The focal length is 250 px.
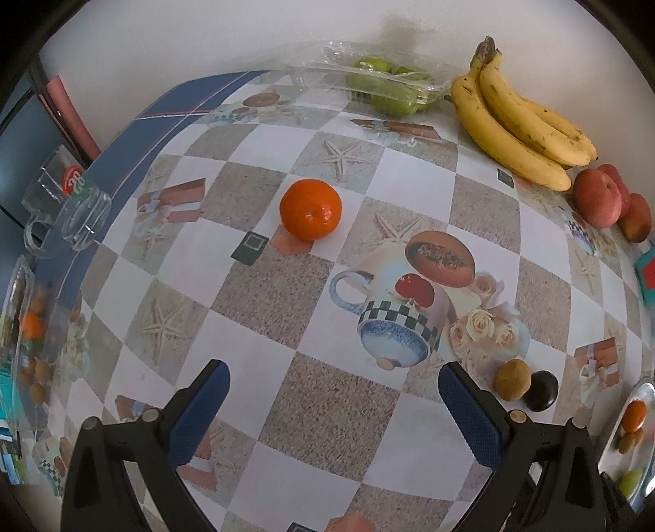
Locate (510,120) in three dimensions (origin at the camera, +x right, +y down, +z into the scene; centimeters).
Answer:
(18.0, -17.0, 16.2)

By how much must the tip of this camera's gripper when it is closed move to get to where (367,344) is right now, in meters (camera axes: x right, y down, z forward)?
(0.021, -0.001, 0.016)

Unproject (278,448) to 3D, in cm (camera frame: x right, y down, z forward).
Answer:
(-3.2, 9.5, 12.5)

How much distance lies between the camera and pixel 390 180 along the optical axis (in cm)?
18.7

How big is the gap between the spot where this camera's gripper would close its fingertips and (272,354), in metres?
0.040

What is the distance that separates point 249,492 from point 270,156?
0.261 m

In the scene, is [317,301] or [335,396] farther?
[317,301]

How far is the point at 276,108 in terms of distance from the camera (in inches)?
9.46

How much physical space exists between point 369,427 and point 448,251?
128 millimetres

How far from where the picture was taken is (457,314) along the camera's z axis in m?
0.150

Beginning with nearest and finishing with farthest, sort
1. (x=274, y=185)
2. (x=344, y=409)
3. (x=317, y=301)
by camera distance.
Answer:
(x=344, y=409), (x=317, y=301), (x=274, y=185)

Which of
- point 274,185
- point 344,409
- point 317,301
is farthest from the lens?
point 274,185

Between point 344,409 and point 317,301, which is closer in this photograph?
point 344,409

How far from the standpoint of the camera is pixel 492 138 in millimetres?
181

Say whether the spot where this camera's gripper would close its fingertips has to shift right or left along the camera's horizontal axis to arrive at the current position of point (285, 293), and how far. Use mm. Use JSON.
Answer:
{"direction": "left", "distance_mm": 30}

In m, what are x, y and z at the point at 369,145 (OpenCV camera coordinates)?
(0.035, -0.131, 0.202)

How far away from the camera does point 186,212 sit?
18.8 cm

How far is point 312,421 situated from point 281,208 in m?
0.130

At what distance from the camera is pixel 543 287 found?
14.9cm

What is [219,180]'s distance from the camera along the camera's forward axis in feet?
0.643

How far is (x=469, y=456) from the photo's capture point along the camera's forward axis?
0.116 metres

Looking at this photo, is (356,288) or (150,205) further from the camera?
(150,205)

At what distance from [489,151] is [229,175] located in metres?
0.258

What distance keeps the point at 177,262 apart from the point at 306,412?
147 mm

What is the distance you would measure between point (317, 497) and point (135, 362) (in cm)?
16.0

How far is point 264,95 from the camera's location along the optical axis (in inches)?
10.20

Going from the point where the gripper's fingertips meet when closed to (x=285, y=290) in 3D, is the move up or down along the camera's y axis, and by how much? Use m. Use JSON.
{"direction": "up", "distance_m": 0.033}
